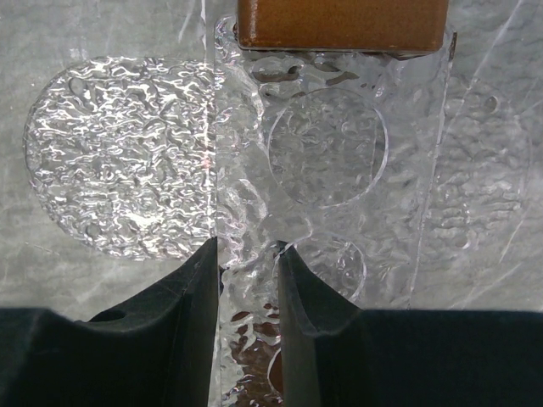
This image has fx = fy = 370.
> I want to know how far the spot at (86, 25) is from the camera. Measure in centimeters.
It's 18.8 centimeters away.
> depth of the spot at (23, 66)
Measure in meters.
It's about 0.192 meters away.
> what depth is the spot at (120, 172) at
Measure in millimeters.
The spot at (120, 172) sits about 212 millimeters away.
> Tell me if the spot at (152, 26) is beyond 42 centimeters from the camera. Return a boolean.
False
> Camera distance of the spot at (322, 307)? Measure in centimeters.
That's 8.0 centimeters.
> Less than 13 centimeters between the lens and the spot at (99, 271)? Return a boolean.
False
